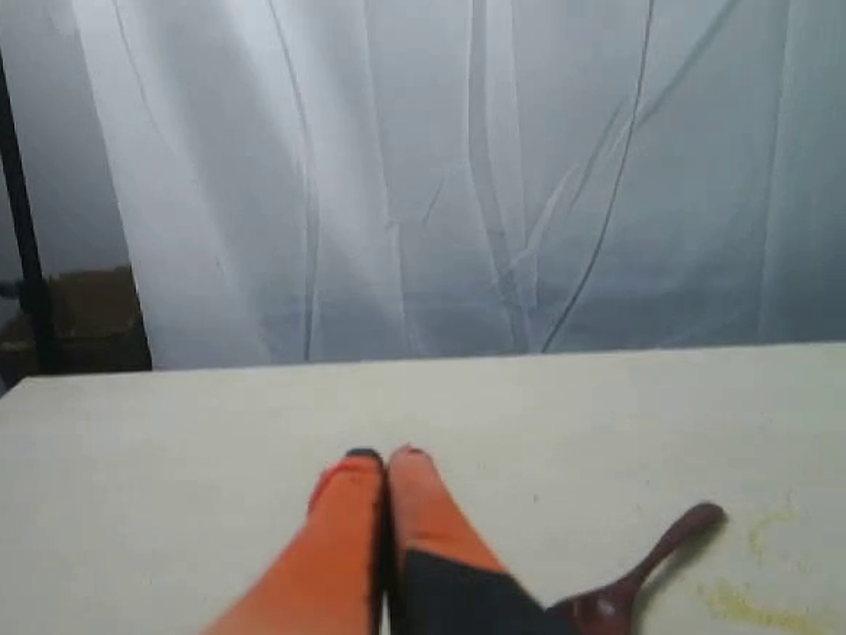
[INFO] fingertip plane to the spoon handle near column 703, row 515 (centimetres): 27
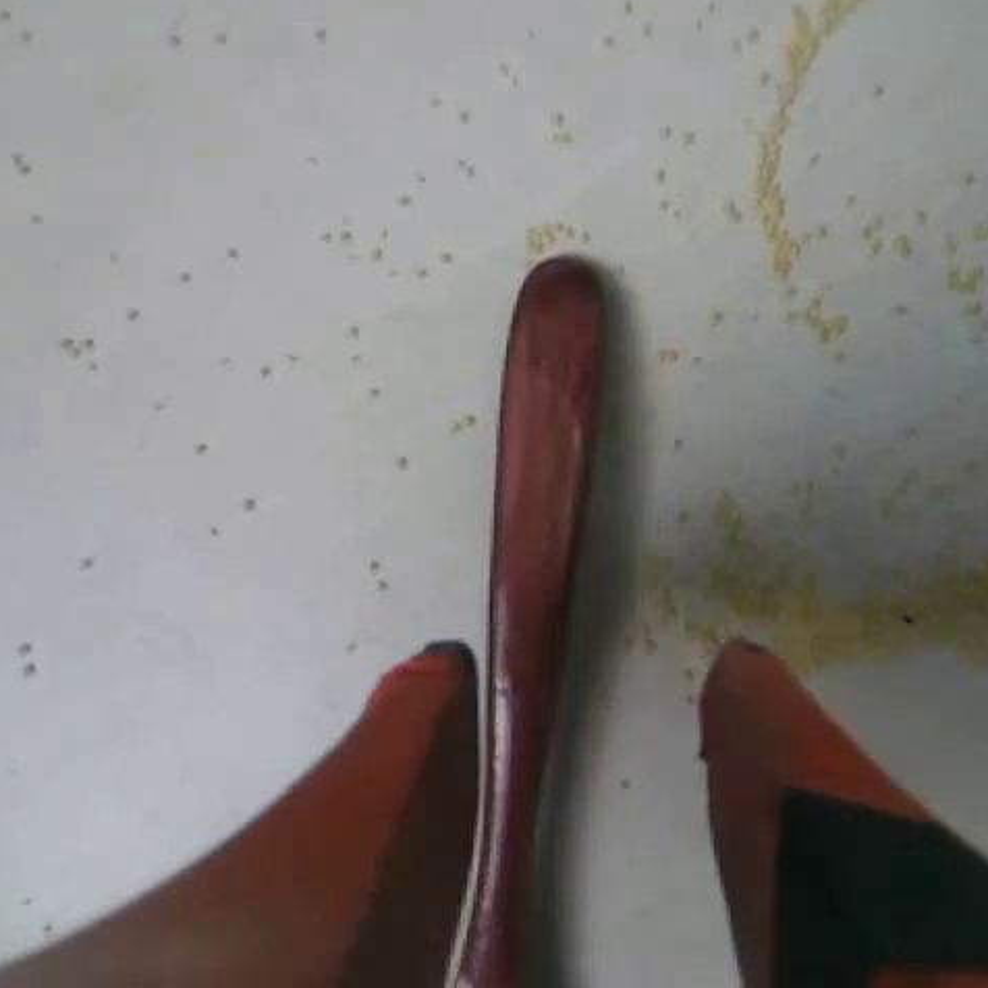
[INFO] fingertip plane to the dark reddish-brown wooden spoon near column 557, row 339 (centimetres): 4
